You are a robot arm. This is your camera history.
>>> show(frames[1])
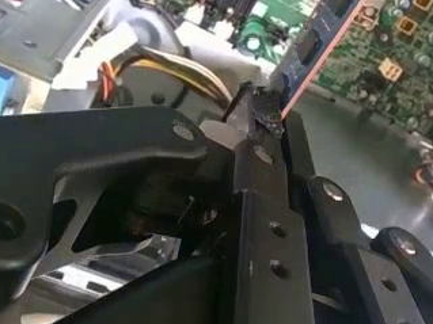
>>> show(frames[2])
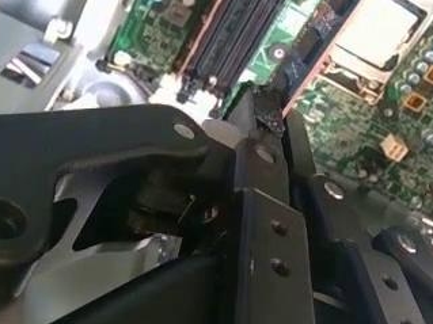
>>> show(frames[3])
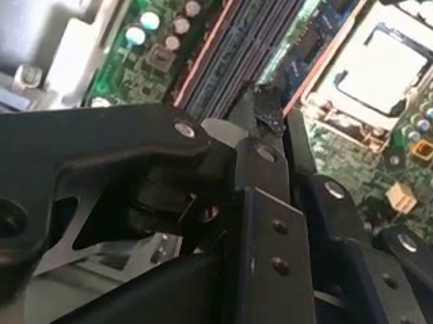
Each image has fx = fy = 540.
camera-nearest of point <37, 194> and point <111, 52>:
Point <37, 194>.
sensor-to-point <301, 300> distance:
78 mm.
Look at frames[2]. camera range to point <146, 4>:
279 mm.
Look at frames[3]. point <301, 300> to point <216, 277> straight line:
14 mm.
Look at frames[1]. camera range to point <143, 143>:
102 mm.
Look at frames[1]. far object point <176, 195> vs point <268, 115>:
Point <268, 115>.
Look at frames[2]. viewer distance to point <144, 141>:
102 mm.
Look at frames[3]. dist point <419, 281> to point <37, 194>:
73 mm.
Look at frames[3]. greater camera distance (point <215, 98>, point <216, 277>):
Point <215, 98>.
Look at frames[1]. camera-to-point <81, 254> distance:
101 mm.
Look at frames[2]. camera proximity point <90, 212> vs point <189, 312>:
Point <189, 312>.
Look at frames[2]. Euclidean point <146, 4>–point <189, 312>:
229 mm.
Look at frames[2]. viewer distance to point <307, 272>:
85 mm.
